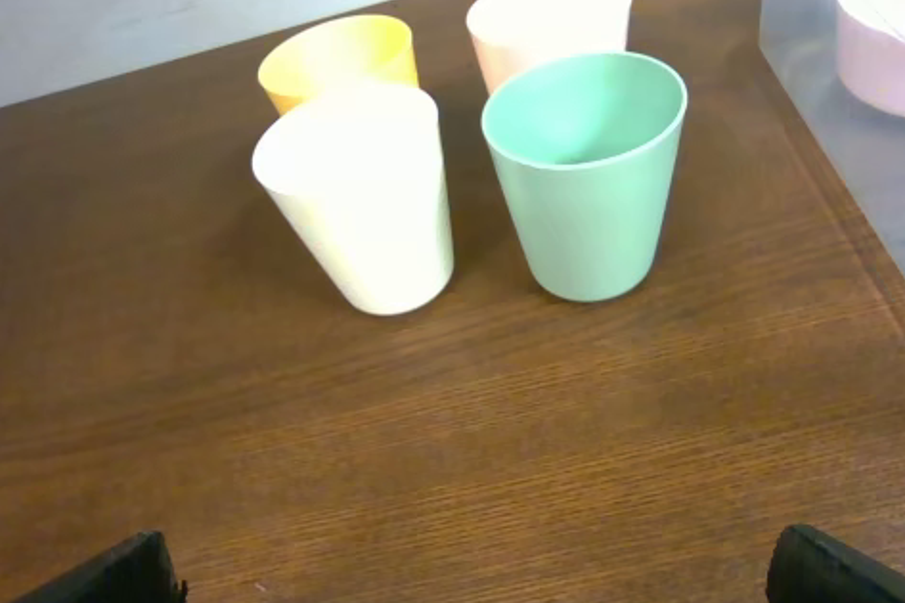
**Question:** Checking: how far is the white cup at (349, 161) from the green cup at (582, 119)?
**Answer:** 0.106 meters

**Question:** If I'm looking through this camera, how far away is the yellow cup at (349, 50)?
**Answer:** 0.327 meters

**Question:** How long is the white cup at (349, 161) please?
**Answer:** 0.097 meters

**Question:** narrower than 0.04 meters, the green cup at (582, 119)?
**Answer:** no

**Question:** Determine the length of the green cup at (582, 119).
**Answer:** 0.098 meters

